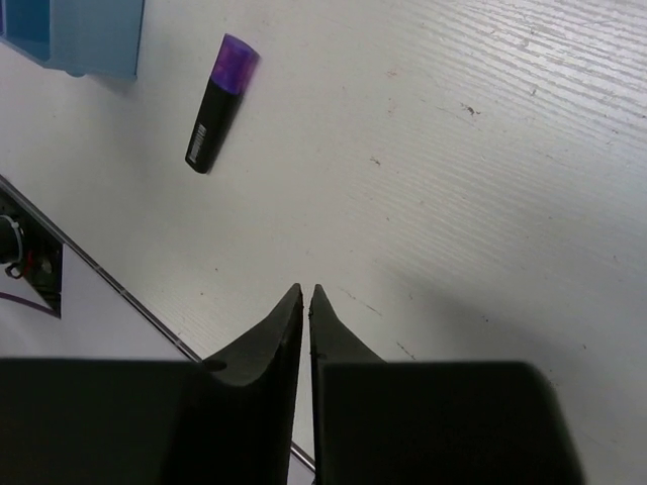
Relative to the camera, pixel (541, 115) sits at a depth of 8 in.
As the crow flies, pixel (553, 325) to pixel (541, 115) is 4 in.
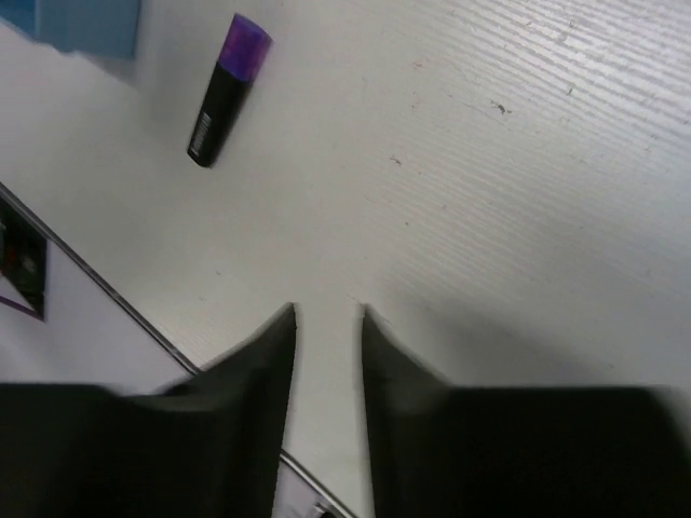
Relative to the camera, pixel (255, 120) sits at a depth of 11 in.
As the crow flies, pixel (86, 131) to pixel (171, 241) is 6 in.
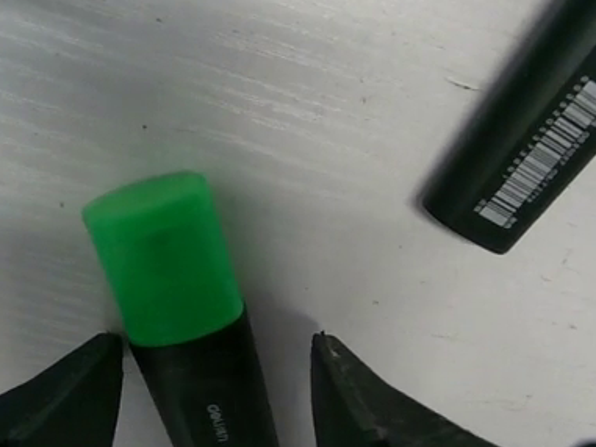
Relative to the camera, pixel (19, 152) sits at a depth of 5 in.
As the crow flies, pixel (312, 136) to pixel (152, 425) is 3 in.
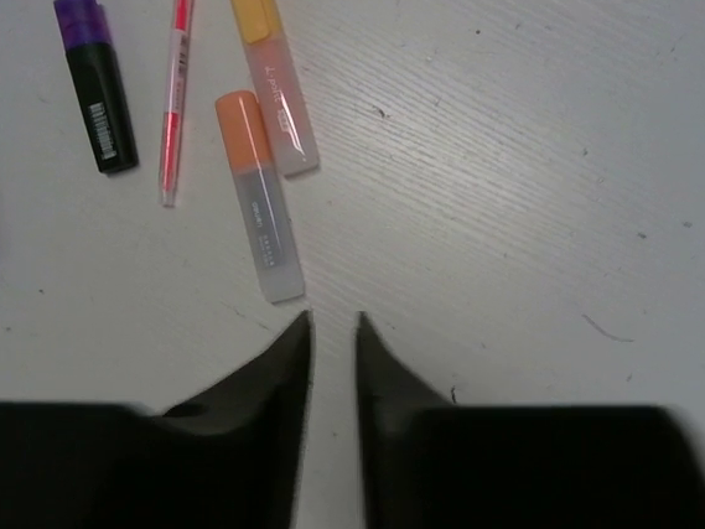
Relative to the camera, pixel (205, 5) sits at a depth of 11 in.
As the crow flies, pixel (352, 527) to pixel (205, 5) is 12 in.
